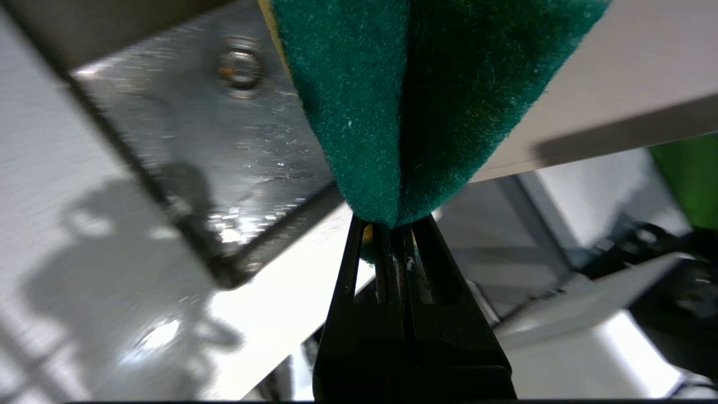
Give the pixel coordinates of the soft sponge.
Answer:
(414, 100)

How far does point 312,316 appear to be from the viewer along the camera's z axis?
18.20 inches
